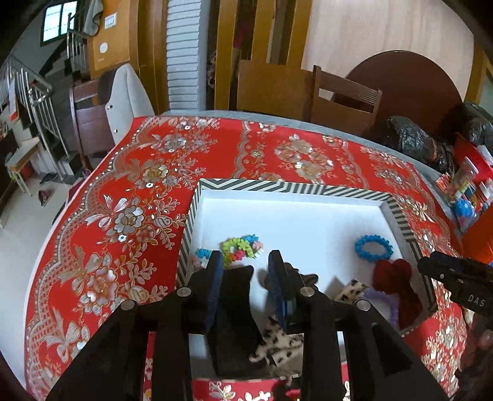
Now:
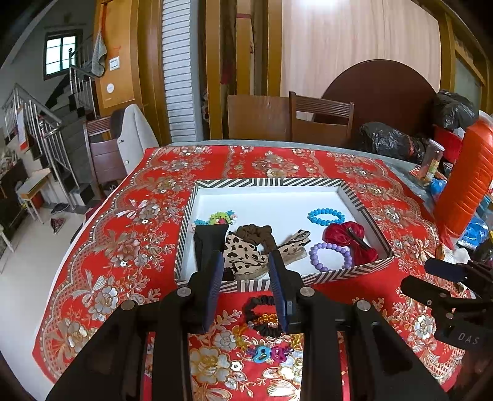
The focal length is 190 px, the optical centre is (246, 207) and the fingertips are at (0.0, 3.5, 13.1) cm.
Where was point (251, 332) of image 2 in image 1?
out of view
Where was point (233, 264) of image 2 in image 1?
[269, 355]
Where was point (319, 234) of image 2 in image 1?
[367, 277]
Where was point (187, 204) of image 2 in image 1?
[187, 216]
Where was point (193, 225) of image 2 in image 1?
[196, 262]
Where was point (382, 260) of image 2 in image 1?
[425, 311]
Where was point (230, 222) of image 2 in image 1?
[253, 258]
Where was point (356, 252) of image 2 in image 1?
[404, 303]
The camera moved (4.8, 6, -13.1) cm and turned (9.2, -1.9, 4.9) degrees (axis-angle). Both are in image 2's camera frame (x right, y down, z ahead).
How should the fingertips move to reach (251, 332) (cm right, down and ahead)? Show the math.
Match in image 1: out of view, so can't triangulate
Estimated depth ≈ 19.3 cm
Right of the camera ≈ 0.6 cm
Down from the camera ≈ 15.1 cm
Offset = (right, down, depth) - fingertips = (0.6, 15.1, 19.3) - (0.0, 3.5, 13.1) = (0.6, 11.6, 6.2) cm
Is that point where the fingertips would close? no
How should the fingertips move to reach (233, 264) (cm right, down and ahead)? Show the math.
Match in image 1: (269, 355)
Lens distortion: too large to triangulate
Estimated depth ≈ 22.6 cm
Right of the camera ≈ -1.7 cm
Down from the camera ≈ 7.0 cm
Offset = (right, down, depth) - fingertips = (-1.7, 7.0, 22.6) - (0.0, 3.5, 13.1) = (-1.7, 3.5, 9.5) cm
Is that point where the fingertips would close? no
